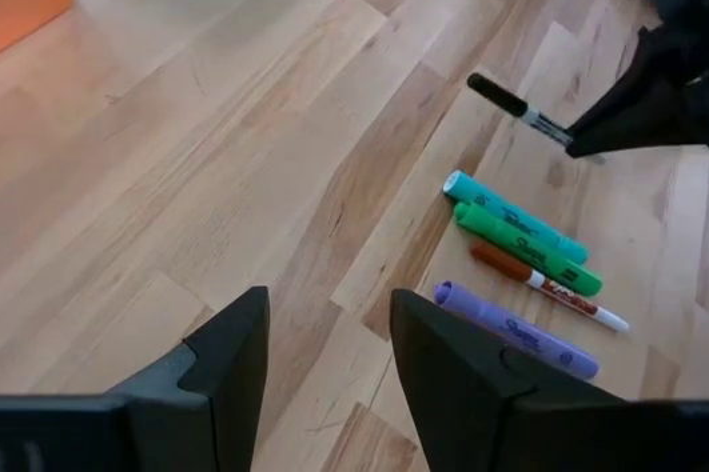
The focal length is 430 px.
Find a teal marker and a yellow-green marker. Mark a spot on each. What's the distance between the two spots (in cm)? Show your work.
Teal marker: pixel (462, 187), depth: about 31.2 cm
Yellow-green marker: pixel (474, 219), depth: about 30.5 cm
Gap across the image: about 2.4 cm
Depth gap = 31.2 - 30.5 = 0.7 cm
Distance = sqrt(gap across the image^2 + depth gap^2) = sqrt(2.4^2 + 0.7^2) = 2.5 cm
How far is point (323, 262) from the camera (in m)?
0.269
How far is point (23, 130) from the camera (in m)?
0.242
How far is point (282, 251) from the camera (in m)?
0.264
